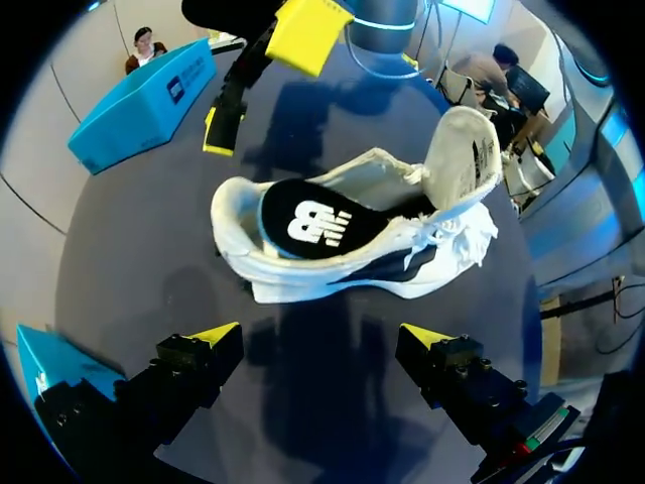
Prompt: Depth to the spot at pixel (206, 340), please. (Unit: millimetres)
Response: 70 mm.

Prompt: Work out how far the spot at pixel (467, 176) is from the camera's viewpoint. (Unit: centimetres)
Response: 10.8 cm.

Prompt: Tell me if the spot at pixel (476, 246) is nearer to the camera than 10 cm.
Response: No.

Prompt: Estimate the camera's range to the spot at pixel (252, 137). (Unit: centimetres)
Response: 29.6 cm.

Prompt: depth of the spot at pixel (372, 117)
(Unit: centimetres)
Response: 32.8 cm.

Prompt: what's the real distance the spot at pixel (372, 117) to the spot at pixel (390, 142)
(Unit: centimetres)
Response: 7.4 cm.

